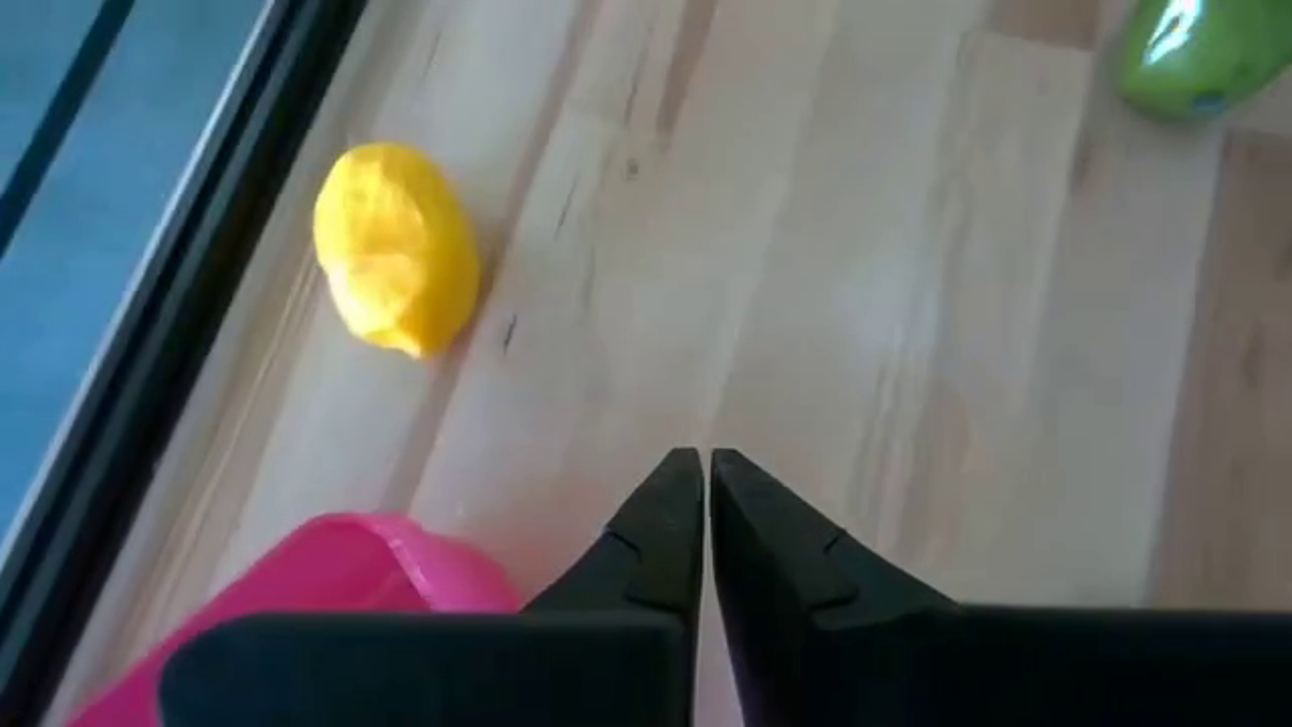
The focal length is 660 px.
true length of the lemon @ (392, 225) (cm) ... 6.8
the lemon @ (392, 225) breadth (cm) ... 4.5
